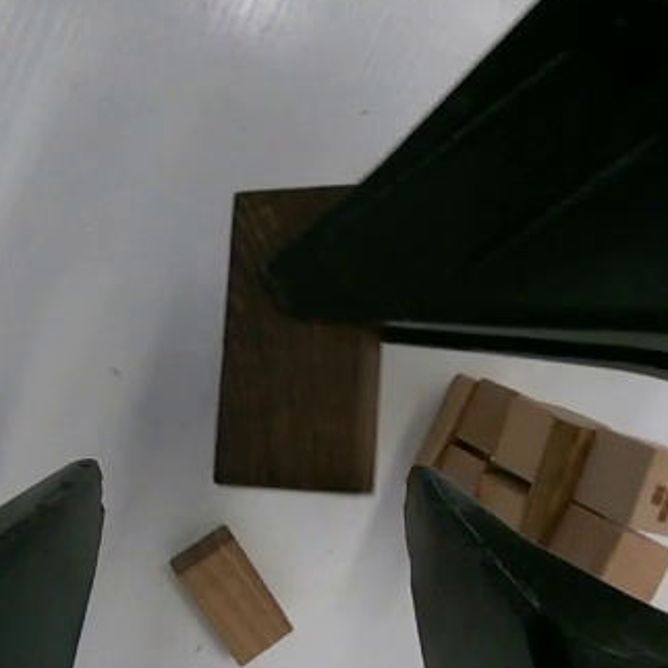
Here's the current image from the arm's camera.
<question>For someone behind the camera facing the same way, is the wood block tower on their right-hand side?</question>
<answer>Yes</answer>
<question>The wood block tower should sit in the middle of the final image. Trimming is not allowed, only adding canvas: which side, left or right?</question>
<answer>Right</answer>
